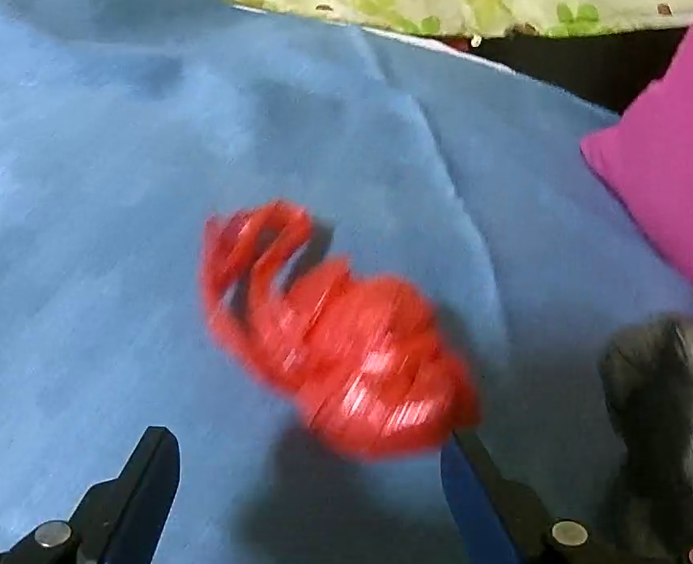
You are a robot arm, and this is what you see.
Q1. Is the point at (2, 1) at less than 10 cm from the camera?
A1. No.

Q2. Where along the depth axis is the point at (404, 104), counting from the camera?
A2. Depth: 35.2 cm.

Q3. Order the point at (48, 272) and the point at (660, 392) by distance to the camera: which is closest?
A3. The point at (660, 392), it seems.

Q4. Of the point at (146, 522) and the point at (265, 83), which sits deeper in the scene?
A4. The point at (265, 83) is more distant.

Q5. Any idea how far the point at (404, 104) is from the point at (660, 392)?
A5. Looks like 27.3 cm.

Q6. I want to know how far the point at (190, 218) is from the camera.
A6. Maybe 22.4 cm.

Q7. Between the point at (48, 272) and the point at (2, 1), how far is it?
A7. It's about 25.9 cm.

Q8. What distance is there between the point at (190, 218) and the point at (265, 83)?
A8. They're about 14.3 cm apart.

